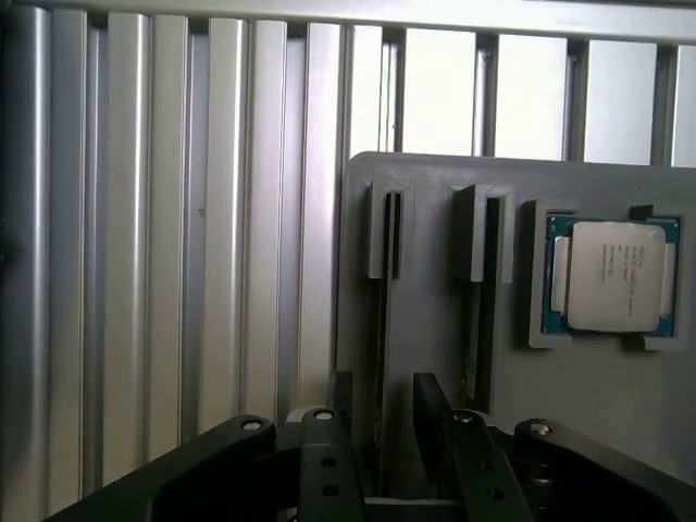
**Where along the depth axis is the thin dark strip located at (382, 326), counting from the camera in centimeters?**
16.3

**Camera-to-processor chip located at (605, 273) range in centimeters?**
16.3

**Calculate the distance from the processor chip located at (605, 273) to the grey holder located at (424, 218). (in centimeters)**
7.2

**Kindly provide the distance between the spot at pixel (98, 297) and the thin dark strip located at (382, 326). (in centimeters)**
11.8

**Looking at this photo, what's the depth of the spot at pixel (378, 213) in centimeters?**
15.1

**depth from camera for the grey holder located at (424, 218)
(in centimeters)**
17.4

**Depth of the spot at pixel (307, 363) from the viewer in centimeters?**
18.0

